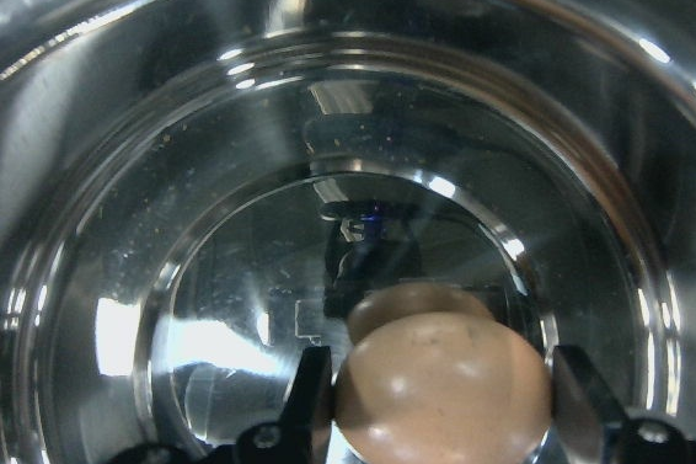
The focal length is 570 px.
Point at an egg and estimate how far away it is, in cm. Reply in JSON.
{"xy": [440, 388], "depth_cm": 13.2}
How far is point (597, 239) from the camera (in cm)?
17.4
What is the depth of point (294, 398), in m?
0.127
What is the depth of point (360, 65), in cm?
15.3
